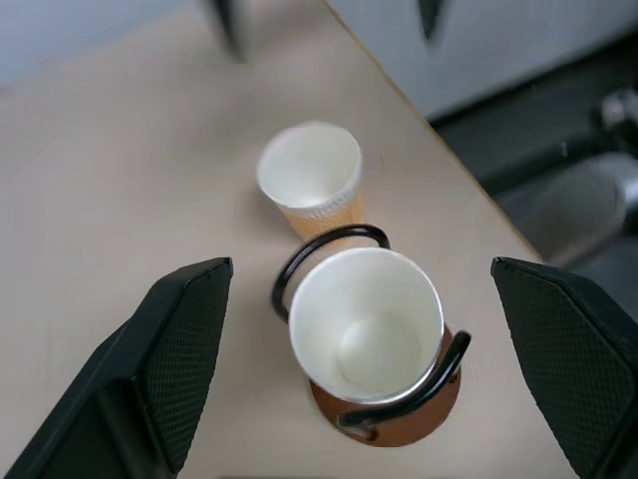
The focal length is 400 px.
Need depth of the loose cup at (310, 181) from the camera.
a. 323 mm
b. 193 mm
a
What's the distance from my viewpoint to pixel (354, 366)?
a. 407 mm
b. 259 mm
b
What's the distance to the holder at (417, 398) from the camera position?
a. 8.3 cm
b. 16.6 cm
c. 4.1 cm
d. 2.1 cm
b
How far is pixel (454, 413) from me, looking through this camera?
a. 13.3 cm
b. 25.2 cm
b
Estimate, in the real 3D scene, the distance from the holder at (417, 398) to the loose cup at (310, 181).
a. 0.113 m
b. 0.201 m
b
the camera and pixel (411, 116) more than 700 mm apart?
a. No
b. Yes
a
